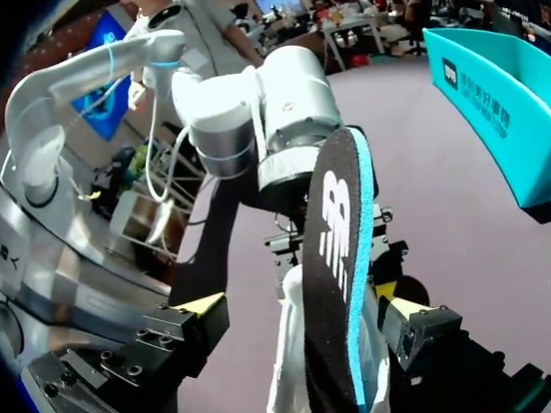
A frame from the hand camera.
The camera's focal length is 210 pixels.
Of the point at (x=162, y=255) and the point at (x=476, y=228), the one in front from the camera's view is the point at (x=476, y=228).
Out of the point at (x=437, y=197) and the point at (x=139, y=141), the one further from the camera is the point at (x=139, y=141).
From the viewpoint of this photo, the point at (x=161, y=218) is 1.6 meters away.
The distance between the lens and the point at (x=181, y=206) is 1.9 meters.
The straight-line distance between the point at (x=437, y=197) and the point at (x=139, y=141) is 3.0 meters.
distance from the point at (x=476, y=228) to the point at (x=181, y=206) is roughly 2.1 meters
